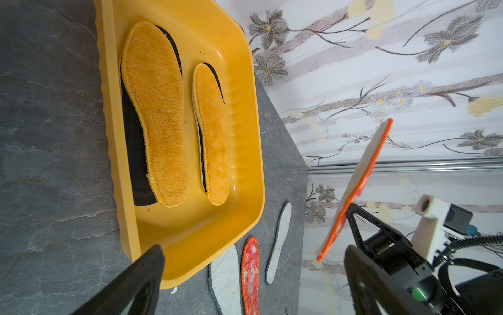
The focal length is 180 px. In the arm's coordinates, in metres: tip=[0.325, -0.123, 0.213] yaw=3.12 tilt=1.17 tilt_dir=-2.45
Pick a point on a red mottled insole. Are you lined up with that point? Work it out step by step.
Red mottled insole: at (250, 264)
Spot straight below the gripper: (131, 230)
Error right in the image ≈ 0.299 m
Error up in the image ≈ -0.128 m
Image right, in the arm's axes = (cos(yaw), sin(yaw)) = (cos(3.12), sin(3.12)) = (-1.000, 0.022)
Image up, in the arm's axes = (-sin(yaw), cos(yaw)) = (-0.022, -1.000)
Move = error right × image right + error up × image up = 0.299 × (-1.000, 0.022) + (-0.128) × (-0.022, -1.000) = (-0.296, 0.135) m
New position = tip + move = (0.325, -0.123) + (-0.296, 0.135) = (0.029, 0.012) m
Distance to move = √((-0.296)² + 0.135²) = 0.325 m
Lined up (within 0.02 m)? 0.325 ≥ 0.02, so no
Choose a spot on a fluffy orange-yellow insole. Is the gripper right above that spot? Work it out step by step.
Fluffy orange-yellow insole: at (151, 71)
Spot straight below the gripper: (131, 230)
Error right in the image ≈ 0.020 m
Error up in the image ≈ 0.172 m
Image right, in the arm's axes = (cos(yaw), sin(yaw)) = (cos(3.12), sin(3.12)) = (-1.000, 0.022)
Image up, in the arm's axes = (-sin(yaw), cos(yaw)) = (-0.022, -1.000)
Move = error right × image right + error up × image up = 0.020 × (-1.000, 0.022) + 0.172 × (-0.022, -1.000) = (-0.024, -0.172) m
New position = tip + move = (0.325, -0.123) + (-0.024, -0.172) = (0.301, -0.295) m
Distance to move = √((-0.024)² + (-0.172)²) = 0.174 m
Lined up (within 0.02 m)? 0.174 ≥ 0.02, so no
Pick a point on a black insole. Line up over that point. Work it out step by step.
Black insole: at (144, 197)
Spot straight below the gripper: (131, 230)
Error right in the image ≈ 0.037 m
Error up in the image ≈ 0.025 m
Image right, in the arm's axes = (cos(yaw), sin(yaw)) = (cos(3.12), sin(3.12)) = (-1.000, 0.022)
Image up, in the arm's axes = (-sin(yaw), cos(yaw)) = (-0.022, -1.000)
Move = error right × image right + error up × image up = 0.037 × (-1.000, 0.022) + 0.025 × (-0.022, -1.000) = (-0.038, -0.024) m
New position = tip + move = (0.325, -0.123) + (-0.038, -0.024) = (0.287, -0.147) m
Distance to move = √((-0.038)² + (-0.024)²) = 0.045 m
Lined up already (within 0.02 m)? 0.045 ≥ 0.02, so no
